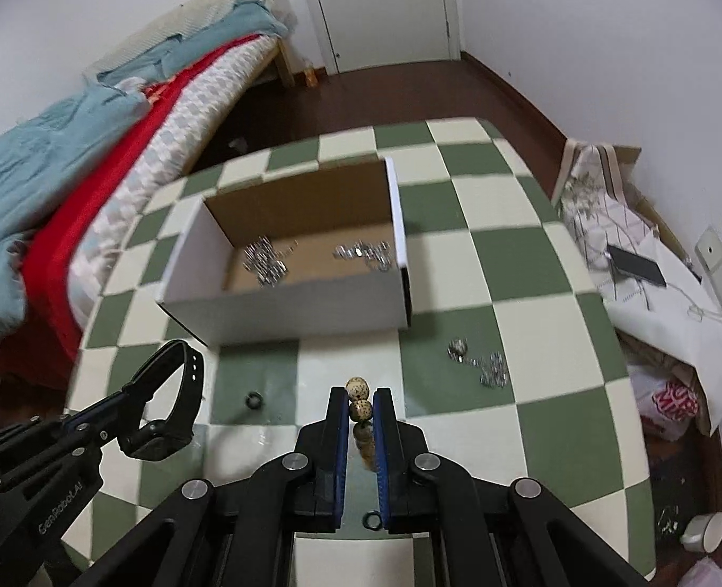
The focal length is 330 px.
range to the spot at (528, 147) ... 1090 mm
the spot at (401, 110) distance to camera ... 1381 mm
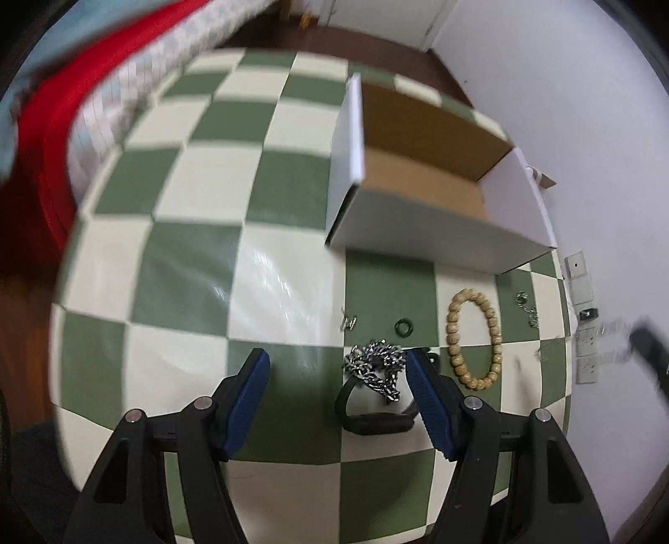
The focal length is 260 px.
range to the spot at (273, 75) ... 234 mm
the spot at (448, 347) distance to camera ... 184 mm
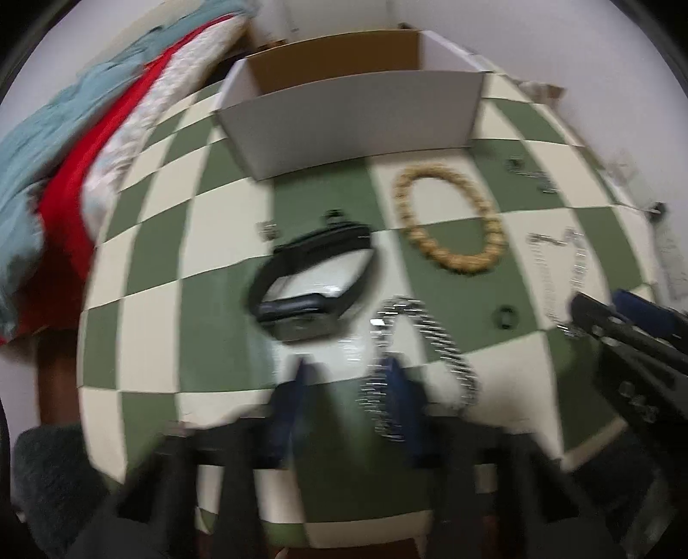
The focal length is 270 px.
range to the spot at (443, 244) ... 151 mm
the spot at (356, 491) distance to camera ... 109 mm
